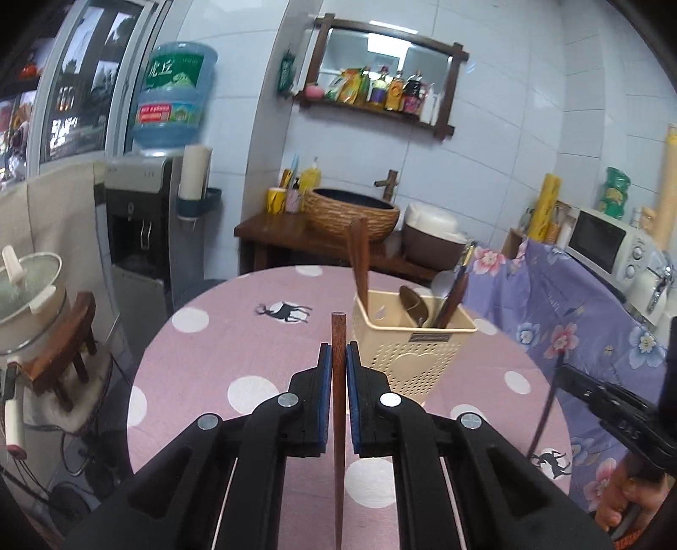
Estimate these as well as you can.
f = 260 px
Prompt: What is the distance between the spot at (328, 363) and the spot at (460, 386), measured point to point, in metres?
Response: Around 0.390m

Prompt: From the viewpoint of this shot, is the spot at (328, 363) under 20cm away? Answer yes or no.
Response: Yes

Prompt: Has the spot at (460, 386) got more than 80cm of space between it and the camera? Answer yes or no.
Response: No

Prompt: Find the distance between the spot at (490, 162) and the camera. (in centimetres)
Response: Around 107.8cm

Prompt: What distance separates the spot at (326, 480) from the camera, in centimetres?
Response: Around 22.6cm

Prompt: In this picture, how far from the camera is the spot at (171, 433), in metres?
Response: Around 0.220m

